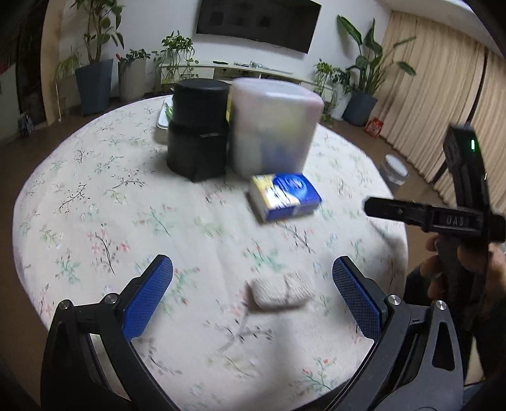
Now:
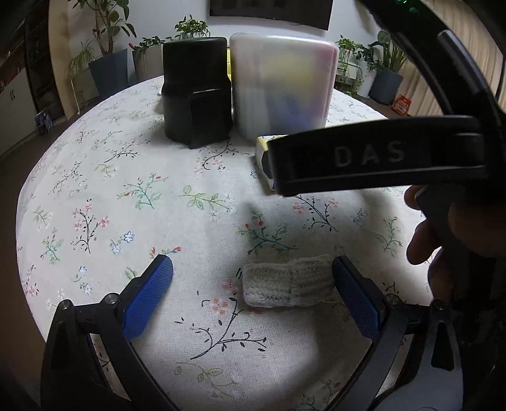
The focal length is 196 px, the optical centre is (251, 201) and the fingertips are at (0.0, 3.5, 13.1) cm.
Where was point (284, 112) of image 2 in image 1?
[274, 156]
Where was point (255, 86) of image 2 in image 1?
[252, 133]
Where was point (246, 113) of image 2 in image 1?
[242, 155]
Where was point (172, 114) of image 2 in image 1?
[178, 150]
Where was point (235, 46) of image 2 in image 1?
[237, 97]
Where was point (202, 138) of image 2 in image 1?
[204, 174]
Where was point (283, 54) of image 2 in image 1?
[278, 109]
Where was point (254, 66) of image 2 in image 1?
[253, 116]
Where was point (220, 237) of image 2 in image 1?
[229, 259]
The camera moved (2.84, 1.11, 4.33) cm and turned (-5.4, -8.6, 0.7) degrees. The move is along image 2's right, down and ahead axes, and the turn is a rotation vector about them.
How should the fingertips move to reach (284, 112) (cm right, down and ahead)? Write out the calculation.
Same point in image 1: (274, 156)
Lens distortion: too large to triangulate
Depth by eye ≈ 17.6 cm
Right of the camera ≈ 3.3 cm
Down from the camera ≈ -8.8 cm
Offset = (right, down, depth) - fingertips = (3.3, -8.8, 17.6) - (0.0, 3.5, 13.1) = (3.3, -12.3, 4.5) cm
Between the fingers? no
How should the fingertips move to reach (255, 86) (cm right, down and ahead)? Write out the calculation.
Same point in image 1: (252, 133)
Lens distortion: noticeable, but triangulation still works here
Without the rotation = (252, 133) rotated by (5.4, 8.6, -0.7) degrees = (281, 110)
Parallax in x = 281 - 255 = 26 px
Pixels from centre = 281 - 251 = 30 px
Depth = (focal length × move right - pixels from centre × move ahead) / parallax = (196 × 2.84 - 30 × 4.33) / 26 = (556.64 - 129.9) / 26 = 426.74 / 26 = 16.4 cm
Right of the camera ≈ 0.4 cm
Down from the camera ≈ -11.1 cm
Offset = (right, down, depth) - fingertips = (0.4, -11.1, 16.4) - (0.0, 3.5, 13.1) = (0.4, -14.6, 3.3) cm
Between the fingers? no
